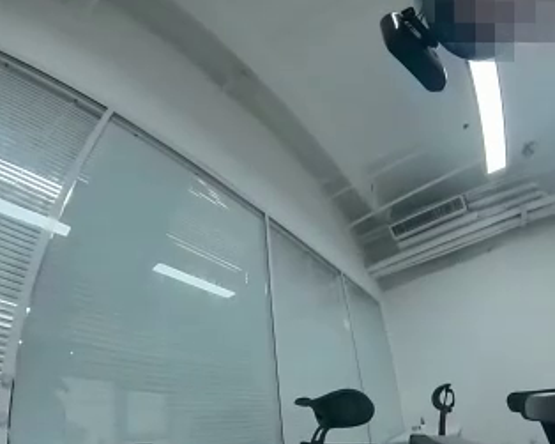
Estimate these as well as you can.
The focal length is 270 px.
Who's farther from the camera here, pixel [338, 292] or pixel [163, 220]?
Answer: Pixel [338, 292]
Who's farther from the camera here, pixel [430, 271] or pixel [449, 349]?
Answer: Pixel [430, 271]
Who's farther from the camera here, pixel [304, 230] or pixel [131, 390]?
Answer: Pixel [304, 230]
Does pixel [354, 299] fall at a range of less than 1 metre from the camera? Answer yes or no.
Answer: No
